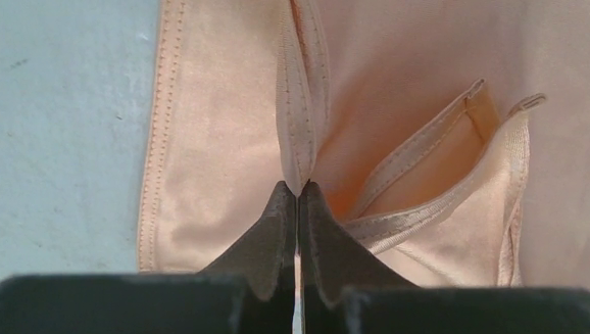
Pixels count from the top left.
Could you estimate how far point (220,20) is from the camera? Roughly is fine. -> 6 in
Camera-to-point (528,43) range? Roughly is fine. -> 6 in
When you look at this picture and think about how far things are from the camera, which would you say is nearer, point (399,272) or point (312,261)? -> point (312,261)
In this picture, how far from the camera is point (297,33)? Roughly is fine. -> 5 in
